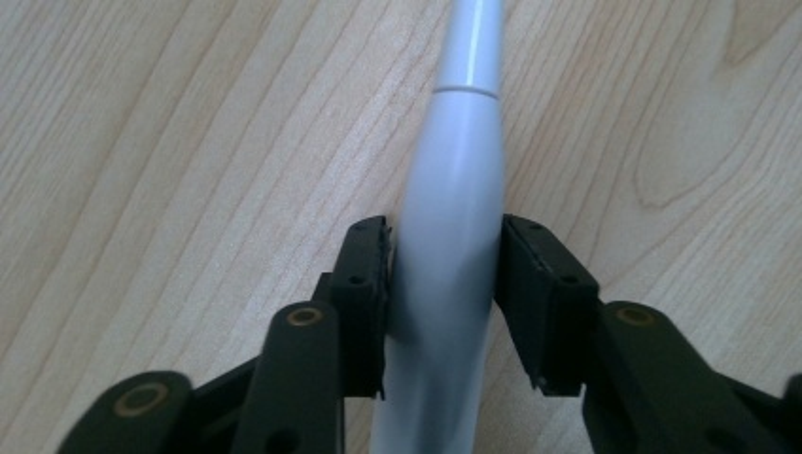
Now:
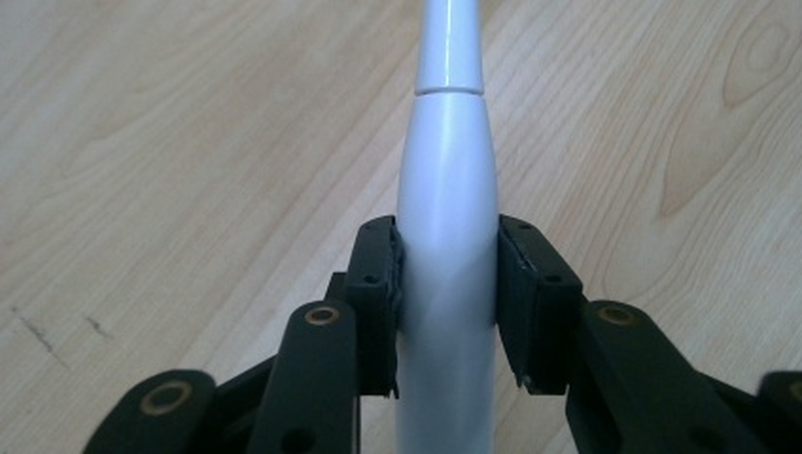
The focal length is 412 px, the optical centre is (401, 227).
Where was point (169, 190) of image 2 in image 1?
out of view
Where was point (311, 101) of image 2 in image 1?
out of view
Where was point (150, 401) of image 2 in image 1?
on the gripper
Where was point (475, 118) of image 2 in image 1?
moved
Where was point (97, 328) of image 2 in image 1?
out of view
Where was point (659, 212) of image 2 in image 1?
[722, 59]
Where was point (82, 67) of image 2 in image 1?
out of view
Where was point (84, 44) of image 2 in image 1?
out of view
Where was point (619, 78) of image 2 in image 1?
out of view
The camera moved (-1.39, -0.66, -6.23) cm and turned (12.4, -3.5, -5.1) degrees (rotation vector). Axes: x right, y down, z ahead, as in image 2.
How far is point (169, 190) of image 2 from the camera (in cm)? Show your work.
In image 1: out of view, so can't triangulate
Depth: about 19.2 cm
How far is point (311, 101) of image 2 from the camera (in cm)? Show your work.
In image 1: out of view, so can't triangulate
Depth: about 19.3 cm
